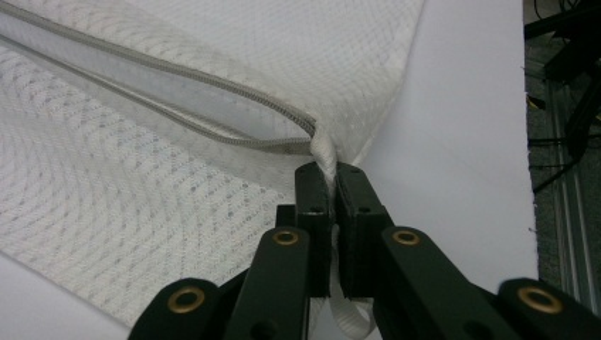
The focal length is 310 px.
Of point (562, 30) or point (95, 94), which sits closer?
point (95, 94)

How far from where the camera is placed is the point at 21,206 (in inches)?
5.59

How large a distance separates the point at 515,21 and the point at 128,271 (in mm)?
306

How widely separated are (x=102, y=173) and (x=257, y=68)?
103 mm

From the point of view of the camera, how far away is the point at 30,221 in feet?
0.447

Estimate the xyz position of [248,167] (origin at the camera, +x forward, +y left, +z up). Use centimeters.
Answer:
(14.9, 2.5, 0.1)

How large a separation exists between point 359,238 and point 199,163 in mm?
105

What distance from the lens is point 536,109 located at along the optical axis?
3.687 feet

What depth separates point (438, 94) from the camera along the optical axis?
192 millimetres

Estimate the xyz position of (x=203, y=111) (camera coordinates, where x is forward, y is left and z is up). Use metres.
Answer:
(0.165, 0.052, 0.031)

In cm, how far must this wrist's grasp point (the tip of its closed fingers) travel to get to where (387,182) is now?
5.9

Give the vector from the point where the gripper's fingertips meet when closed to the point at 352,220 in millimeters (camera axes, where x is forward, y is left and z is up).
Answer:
(-37, -4, -6)

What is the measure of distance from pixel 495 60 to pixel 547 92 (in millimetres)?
1275

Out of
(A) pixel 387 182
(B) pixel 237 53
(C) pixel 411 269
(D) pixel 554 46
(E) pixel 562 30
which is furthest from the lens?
(D) pixel 554 46

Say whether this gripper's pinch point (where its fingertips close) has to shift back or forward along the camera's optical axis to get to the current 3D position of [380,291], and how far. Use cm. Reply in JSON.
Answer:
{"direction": "back", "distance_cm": 3.9}

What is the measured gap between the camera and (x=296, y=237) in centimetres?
7.0

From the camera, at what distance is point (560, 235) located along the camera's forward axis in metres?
0.916

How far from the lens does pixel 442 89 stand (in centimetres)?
19.4

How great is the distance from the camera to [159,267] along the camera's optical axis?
0.401ft

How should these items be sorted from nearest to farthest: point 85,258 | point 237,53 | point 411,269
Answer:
point 411,269
point 85,258
point 237,53

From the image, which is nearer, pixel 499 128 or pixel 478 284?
pixel 478 284

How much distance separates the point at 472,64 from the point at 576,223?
3.485 feet

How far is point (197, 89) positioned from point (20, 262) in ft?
0.370

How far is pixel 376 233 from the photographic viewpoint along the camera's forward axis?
0.247 feet

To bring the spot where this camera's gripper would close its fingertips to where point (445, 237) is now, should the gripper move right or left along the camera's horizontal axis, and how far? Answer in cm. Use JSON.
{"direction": "right", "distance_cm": 6.1}

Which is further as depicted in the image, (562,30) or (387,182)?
(562,30)

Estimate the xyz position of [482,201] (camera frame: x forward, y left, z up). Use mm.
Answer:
(158, -94, -17)
